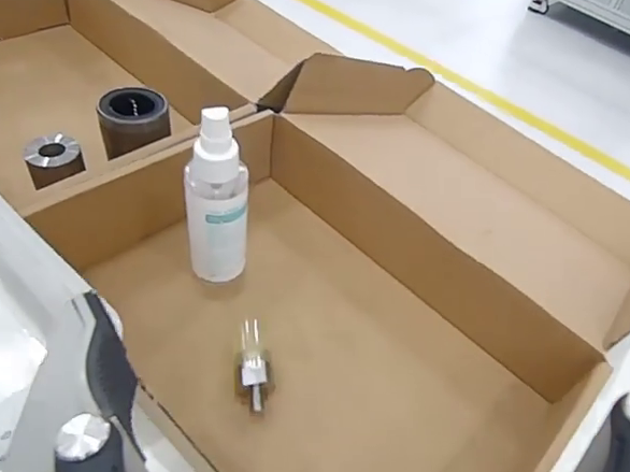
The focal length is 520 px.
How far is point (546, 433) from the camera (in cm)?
34.2
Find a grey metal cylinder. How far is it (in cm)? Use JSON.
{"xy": [56, 156], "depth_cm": 36.6}
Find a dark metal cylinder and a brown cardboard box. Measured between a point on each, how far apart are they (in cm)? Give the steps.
Dark metal cylinder: at (132, 116), depth ≈ 41.3 cm
Brown cardboard box: at (438, 282), depth ≈ 39.8 cm
Offset across the image ≈ 28.0 cm
Depth offset = 41.3 − 39.8 = 1.5 cm
Straight-line distance = √(offset across the image² + depth offset²) = √(28.0² + 1.5²) = 28.0 cm
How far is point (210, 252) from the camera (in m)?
0.355
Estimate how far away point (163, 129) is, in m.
0.401
